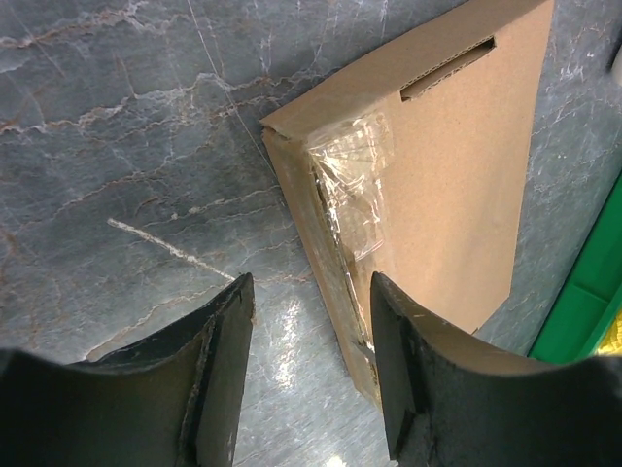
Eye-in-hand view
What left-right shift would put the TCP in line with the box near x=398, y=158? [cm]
My estimate is 3.2 cm to the right.

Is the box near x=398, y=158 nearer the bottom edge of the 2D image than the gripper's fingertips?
Nope.

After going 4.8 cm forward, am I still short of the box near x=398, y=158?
nope

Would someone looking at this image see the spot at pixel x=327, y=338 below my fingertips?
Yep.

